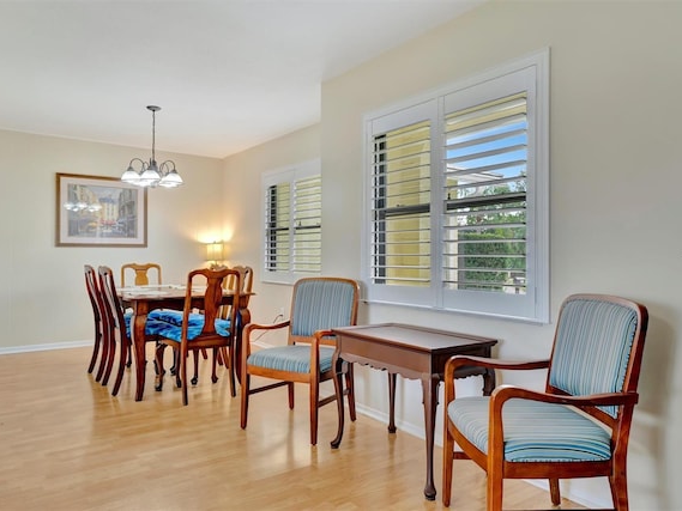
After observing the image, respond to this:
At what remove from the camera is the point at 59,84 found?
3.83 metres

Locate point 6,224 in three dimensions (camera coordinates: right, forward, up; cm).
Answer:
(-361, 520, 34)

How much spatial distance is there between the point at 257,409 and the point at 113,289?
145cm

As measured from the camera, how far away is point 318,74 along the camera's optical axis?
3.64 meters

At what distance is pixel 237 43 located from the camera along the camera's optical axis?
10.2 ft

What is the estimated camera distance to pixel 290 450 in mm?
2682

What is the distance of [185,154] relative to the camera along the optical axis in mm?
6389

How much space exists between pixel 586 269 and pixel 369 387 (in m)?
1.71

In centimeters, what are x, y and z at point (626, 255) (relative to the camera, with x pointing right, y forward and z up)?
(119, 201, 0)

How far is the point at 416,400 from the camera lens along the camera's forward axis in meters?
2.97

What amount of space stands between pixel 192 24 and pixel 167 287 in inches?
103

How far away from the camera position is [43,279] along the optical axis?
5.40 meters

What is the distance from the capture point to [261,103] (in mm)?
4321

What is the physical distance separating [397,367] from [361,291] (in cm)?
106

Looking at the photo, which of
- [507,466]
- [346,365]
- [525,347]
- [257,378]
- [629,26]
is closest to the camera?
[507,466]

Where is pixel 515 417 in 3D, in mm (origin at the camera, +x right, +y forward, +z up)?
(652, 1796, -603)

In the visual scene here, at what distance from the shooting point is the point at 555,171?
227 cm

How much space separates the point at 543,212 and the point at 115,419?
2.90 metres

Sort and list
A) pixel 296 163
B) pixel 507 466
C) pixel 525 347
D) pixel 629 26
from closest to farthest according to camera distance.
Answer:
pixel 507 466 < pixel 629 26 < pixel 525 347 < pixel 296 163

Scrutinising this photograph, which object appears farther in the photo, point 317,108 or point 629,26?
point 317,108

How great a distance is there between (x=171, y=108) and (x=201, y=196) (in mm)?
2208

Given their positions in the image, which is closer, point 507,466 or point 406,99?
point 507,466

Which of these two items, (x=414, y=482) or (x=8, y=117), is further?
(x=8, y=117)
